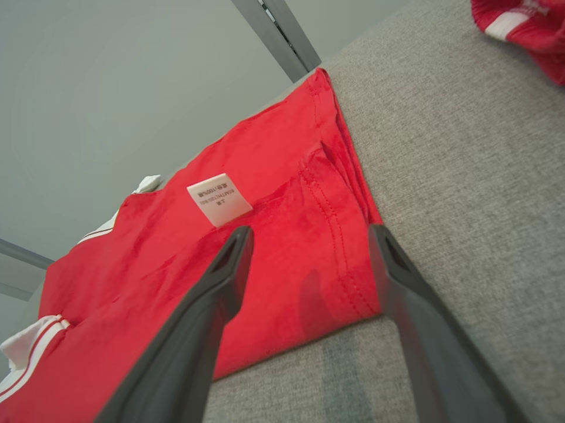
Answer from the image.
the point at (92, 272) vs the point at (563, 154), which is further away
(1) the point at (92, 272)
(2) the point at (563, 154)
(1)

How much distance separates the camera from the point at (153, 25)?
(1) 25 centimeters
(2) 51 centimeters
(2)

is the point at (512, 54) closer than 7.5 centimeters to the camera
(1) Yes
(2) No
(2)

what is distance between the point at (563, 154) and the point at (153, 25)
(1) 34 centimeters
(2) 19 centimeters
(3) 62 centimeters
(3)

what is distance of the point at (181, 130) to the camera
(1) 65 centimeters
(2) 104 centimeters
(1)

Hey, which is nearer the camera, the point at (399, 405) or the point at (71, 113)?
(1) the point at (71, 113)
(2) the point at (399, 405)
(2)

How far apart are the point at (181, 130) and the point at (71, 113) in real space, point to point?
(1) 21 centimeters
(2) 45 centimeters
(1)

